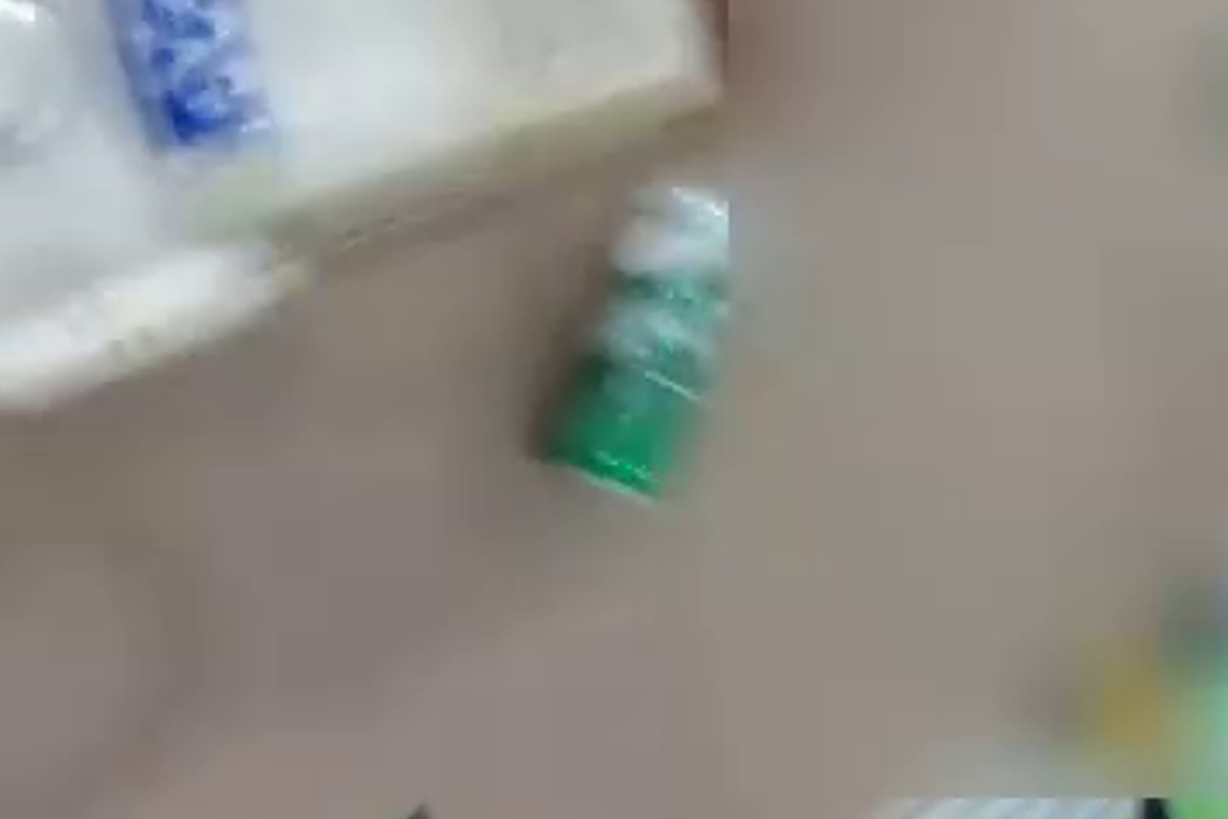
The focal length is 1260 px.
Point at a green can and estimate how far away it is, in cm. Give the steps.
Position in the image: (626, 421)
Endpoints: (603, 486), (707, 196)
Size in the image = √((707 - 603)² + (486 - 196)²) = 308 px
True size ≈ 13.0 cm
Depth = focal length · true size / size in the image = 1260 · 13.0 / 308 = 53.2 cm
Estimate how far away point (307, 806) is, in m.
0.52
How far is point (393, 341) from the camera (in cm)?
51.2
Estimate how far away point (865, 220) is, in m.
0.62
